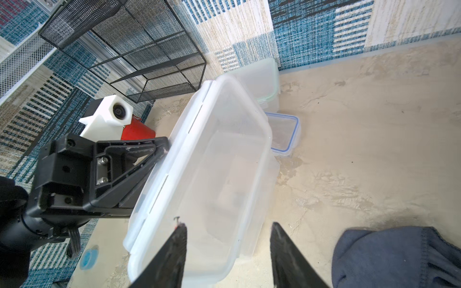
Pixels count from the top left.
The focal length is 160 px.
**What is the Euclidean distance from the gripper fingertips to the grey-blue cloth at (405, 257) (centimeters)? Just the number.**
29.0

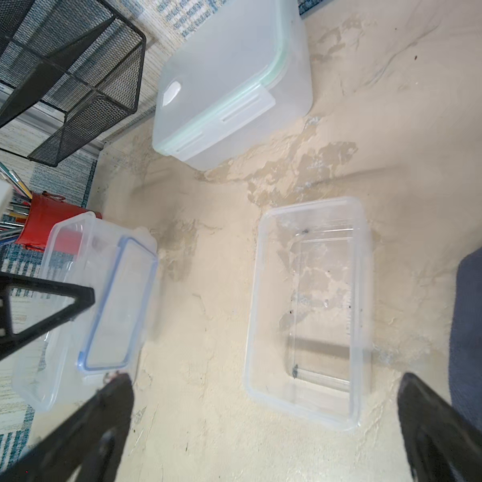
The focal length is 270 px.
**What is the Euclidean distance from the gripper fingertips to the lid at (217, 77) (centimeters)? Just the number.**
27.8

